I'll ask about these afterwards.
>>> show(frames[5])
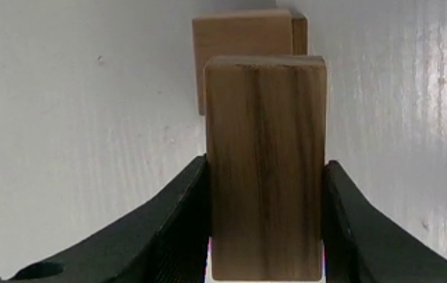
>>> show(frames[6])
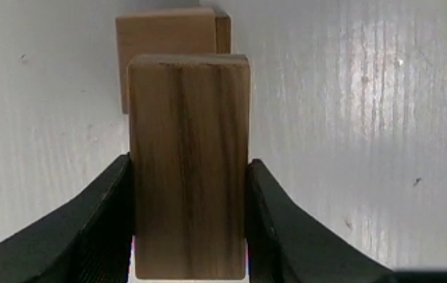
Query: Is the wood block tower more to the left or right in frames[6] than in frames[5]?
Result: left
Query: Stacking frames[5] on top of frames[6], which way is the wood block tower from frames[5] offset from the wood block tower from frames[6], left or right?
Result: right
